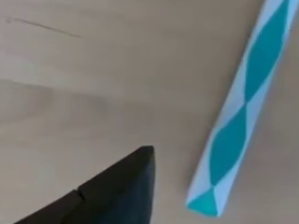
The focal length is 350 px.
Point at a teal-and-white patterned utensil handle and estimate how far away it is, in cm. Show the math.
Position in the image: (259, 60)
Edges: (245, 50), (277, 62)
Apparent size = √((277 - 245)² + (62 - 50)²) = 34 px
Real size ≈ 1.2 cm
Distance = focal length · real size / apparent size = 350 · 1.2 / 34 = 12.4 cm
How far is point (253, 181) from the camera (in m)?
0.14
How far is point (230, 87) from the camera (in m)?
0.12
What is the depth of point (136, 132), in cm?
12.8
